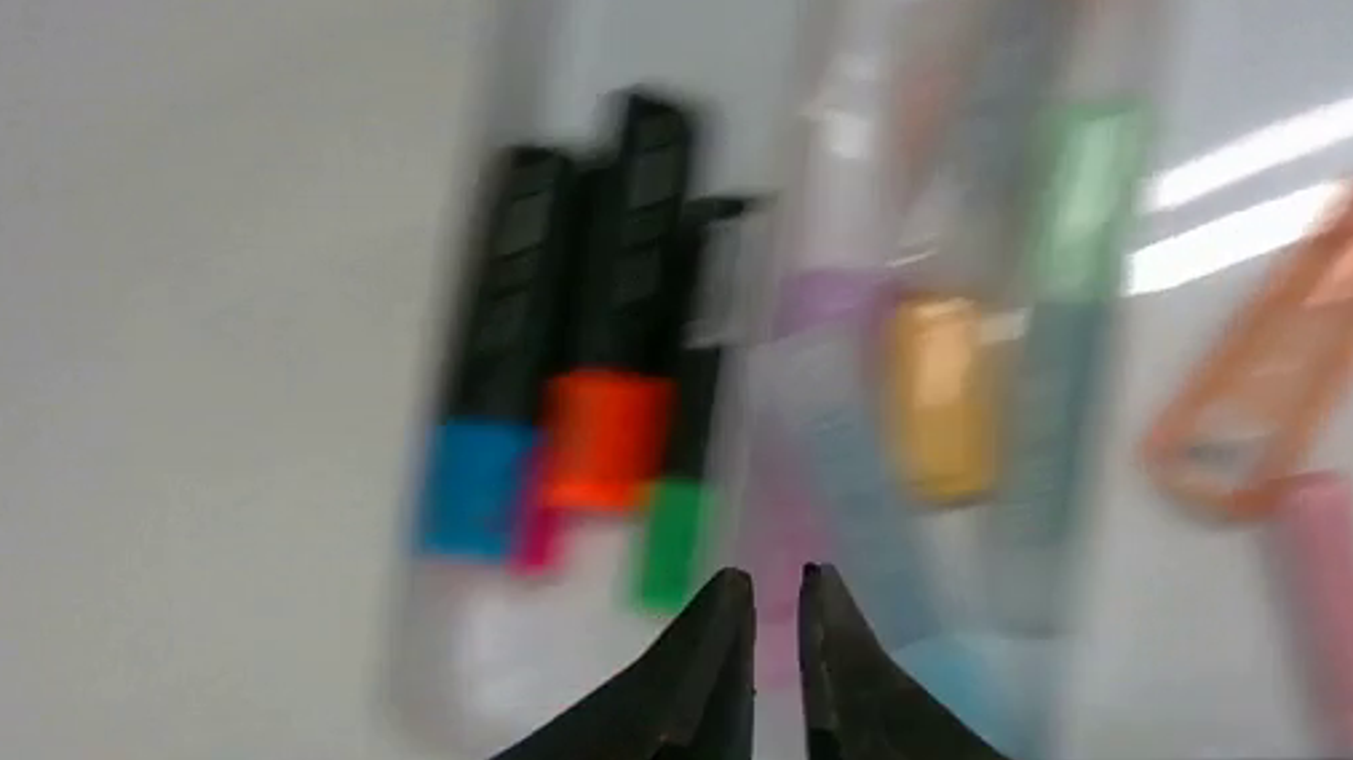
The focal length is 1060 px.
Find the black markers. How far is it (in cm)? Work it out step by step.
Pixel: (584, 408)
Edges: (598, 513), (642, 95)
Span in the image = √((642 − 598)² + (513 − 95)²) = 420 px
Actual span ≈ 10.4 cm
Distance from the camera = focal length × actual span / span in the image = 1060 × 10.4 / 420 = 26.2 cm
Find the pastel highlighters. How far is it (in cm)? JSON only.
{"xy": [1073, 228], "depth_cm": 23.3}
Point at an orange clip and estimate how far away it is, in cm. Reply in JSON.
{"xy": [1292, 338], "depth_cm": 22.6}
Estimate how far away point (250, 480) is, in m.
0.311
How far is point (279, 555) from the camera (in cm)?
30.7
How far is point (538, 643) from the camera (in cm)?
27.7
